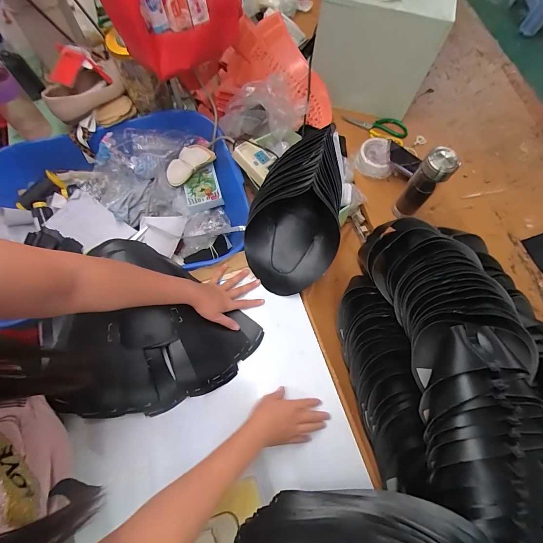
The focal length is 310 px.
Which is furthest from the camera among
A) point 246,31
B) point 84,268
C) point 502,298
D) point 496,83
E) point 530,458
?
point 496,83

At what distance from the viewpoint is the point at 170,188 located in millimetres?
824

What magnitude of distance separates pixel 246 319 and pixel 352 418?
0.282 m

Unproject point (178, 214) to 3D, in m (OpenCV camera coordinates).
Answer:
(-0.246, -0.150, 0.830)

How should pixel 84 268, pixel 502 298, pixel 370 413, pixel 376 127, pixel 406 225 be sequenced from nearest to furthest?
pixel 84 268 → pixel 502 298 → pixel 370 413 → pixel 406 225 → pixel 376 127

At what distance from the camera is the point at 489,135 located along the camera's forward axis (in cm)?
95.4

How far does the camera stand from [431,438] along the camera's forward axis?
1.676 ft

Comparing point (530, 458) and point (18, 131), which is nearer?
point (530, 458)

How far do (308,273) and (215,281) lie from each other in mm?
195

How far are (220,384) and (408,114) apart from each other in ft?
3.103

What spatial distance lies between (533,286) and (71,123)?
3.981 feet

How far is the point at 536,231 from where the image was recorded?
83.8cm

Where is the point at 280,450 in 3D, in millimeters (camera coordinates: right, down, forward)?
(16, 333, 585)

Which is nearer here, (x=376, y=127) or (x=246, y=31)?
(x=246, y=31)

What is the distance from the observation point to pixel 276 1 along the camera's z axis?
1.068 metres

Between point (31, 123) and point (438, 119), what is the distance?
1138 mm

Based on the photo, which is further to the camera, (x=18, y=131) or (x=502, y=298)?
(x=18, y=131)

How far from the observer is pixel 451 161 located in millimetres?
655

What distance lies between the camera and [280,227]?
66.6 centimetres

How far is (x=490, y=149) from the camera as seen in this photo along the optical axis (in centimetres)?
93.2

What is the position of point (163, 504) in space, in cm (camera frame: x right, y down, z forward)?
(-12.7, 27.5, 37.1)

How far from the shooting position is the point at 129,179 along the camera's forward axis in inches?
33.37

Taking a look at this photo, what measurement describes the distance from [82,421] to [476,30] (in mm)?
1704
